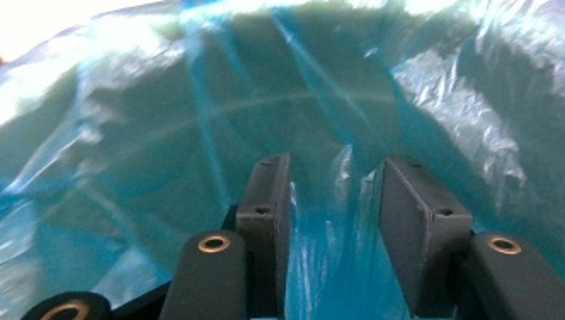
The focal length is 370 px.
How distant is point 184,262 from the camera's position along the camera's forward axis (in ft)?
0.213

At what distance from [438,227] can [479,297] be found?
1.6 centimetres

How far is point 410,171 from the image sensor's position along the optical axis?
0.304ft

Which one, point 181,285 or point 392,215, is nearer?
point 181,285

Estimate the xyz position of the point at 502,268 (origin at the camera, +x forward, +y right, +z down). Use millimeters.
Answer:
(60, 38, 19)

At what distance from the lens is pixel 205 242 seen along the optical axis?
7.1 cm

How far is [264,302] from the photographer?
0.078m

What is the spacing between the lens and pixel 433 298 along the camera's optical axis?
76 millimetres

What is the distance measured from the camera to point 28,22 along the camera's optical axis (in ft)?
1.119

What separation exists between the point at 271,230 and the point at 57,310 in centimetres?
3.9

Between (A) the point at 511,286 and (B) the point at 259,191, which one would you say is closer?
(A) the point at 511,286

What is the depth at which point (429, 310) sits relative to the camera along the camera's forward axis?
0.077m

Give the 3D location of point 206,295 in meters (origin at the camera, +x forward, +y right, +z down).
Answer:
(0.057, -0.012, 0.021)

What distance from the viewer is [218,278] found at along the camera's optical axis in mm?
61

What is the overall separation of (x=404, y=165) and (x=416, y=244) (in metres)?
0.023

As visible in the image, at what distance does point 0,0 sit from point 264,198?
1.304 ft

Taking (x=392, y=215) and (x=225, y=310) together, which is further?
(x=392, y=215)
